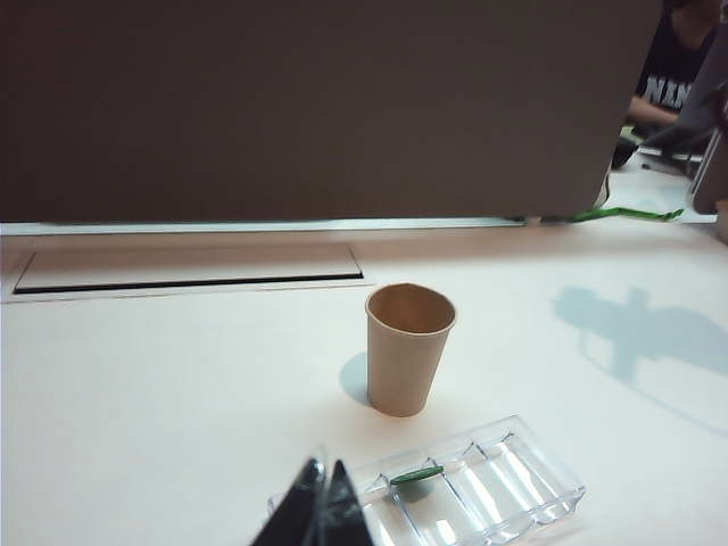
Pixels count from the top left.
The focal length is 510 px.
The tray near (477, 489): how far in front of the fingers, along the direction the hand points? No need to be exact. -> 19 centimeters ahead.
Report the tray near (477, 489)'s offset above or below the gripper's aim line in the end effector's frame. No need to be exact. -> The gripper should go 24 centimeters down.
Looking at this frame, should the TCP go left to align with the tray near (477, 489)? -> no
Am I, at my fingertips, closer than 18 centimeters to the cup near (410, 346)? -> no
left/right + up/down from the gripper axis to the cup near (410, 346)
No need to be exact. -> Shift 3 centimeters right and 15 centimeters down.
